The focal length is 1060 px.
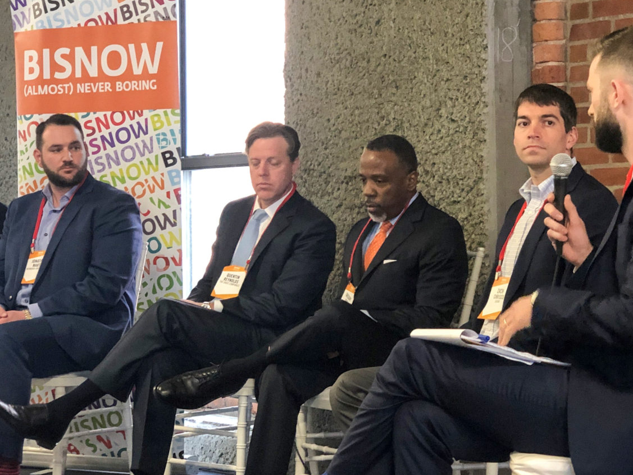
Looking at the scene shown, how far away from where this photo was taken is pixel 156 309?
11.3 feet

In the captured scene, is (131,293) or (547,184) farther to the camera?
(131,293)

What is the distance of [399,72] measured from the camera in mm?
3762

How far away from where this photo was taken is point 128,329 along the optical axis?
402cm

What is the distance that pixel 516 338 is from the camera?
85.3 inches

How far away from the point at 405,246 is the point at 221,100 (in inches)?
82.2

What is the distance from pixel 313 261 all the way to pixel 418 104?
0.67 m

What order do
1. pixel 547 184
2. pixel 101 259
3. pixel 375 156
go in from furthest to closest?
pixel 101 259, pixel 375 156, pixel 547 184

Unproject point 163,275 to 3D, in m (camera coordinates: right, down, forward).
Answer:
(-0.64, 0.16, 4.46)

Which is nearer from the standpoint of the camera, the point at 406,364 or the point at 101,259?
the point at 406,364

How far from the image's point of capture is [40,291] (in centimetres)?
411

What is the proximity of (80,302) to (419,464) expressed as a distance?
6.92 ft

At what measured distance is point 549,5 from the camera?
134 inches

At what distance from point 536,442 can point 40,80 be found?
3.27 m

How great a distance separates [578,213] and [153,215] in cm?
228

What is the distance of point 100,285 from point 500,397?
2.23 m

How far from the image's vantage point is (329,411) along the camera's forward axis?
12.9 ft

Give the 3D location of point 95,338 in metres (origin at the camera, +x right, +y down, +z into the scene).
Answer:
(-0.82, 0.38, 3.95)

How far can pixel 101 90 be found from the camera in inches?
179

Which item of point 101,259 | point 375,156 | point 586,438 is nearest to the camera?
point 586,438

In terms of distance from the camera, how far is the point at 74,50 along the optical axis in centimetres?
462

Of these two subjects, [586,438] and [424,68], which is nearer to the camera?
[586,438]

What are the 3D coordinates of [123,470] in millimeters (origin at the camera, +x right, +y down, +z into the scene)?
(-838, 1016, 4638)
